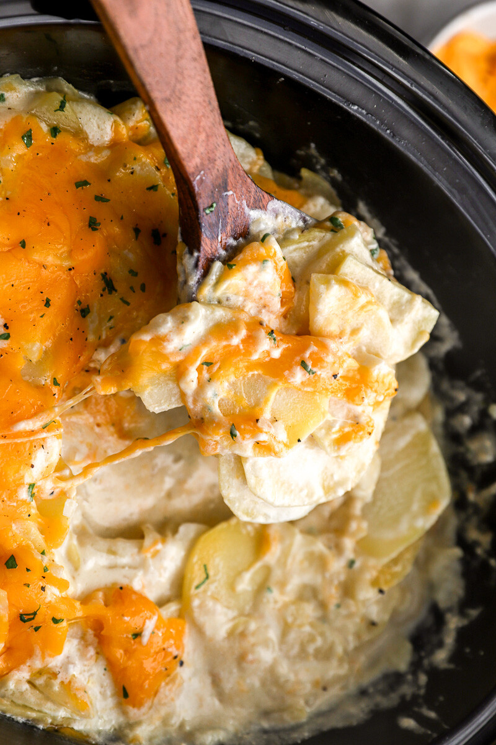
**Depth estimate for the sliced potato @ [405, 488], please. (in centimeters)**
37.1 centimeters

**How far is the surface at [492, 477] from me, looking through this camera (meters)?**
0.367 meters

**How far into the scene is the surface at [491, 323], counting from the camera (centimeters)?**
34.9 centimeters

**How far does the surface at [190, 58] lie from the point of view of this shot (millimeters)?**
271 millimeters

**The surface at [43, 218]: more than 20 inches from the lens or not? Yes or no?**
no

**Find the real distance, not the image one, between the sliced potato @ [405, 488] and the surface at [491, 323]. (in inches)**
3.0 inches

